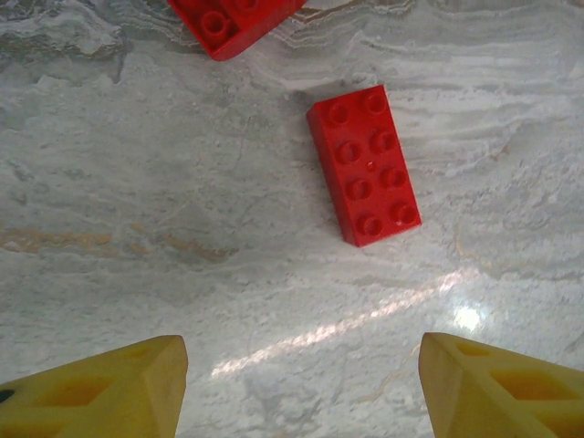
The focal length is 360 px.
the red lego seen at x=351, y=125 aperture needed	1.3 in
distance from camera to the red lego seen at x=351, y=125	5.9 in
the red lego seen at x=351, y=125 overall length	2.4 in
